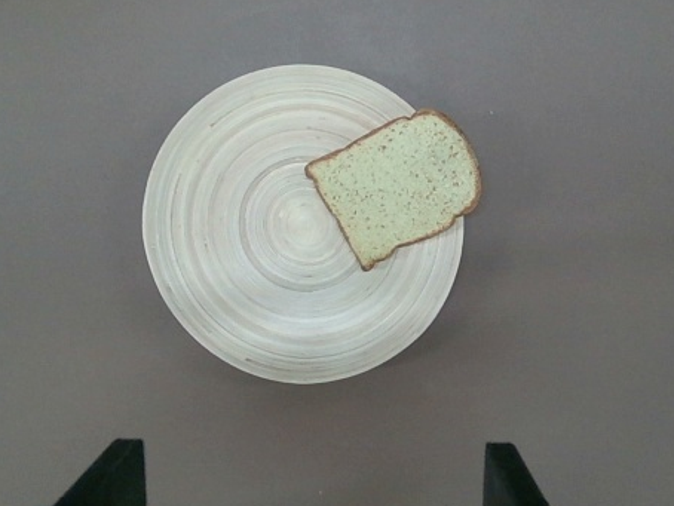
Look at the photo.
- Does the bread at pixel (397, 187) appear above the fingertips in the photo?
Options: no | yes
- yes
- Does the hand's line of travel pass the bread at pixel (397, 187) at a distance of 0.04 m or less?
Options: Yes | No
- No
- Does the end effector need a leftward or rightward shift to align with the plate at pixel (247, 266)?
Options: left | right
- left
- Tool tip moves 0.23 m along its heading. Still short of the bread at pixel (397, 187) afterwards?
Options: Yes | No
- Yes
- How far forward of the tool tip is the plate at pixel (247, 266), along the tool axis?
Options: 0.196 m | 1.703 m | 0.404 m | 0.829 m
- 0.404 m
